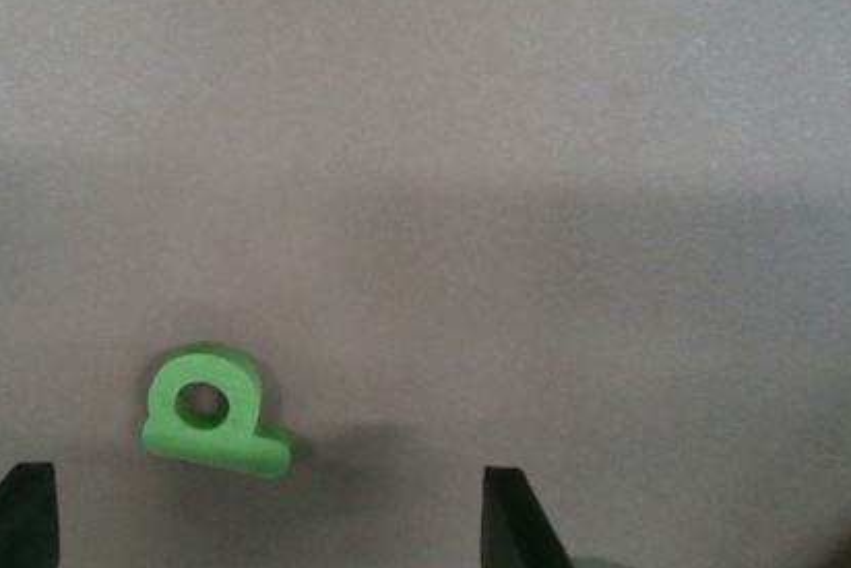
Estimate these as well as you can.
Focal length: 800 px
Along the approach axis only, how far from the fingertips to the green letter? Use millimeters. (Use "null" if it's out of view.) Approximately 16 millimeters
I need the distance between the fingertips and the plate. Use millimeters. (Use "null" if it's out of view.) null
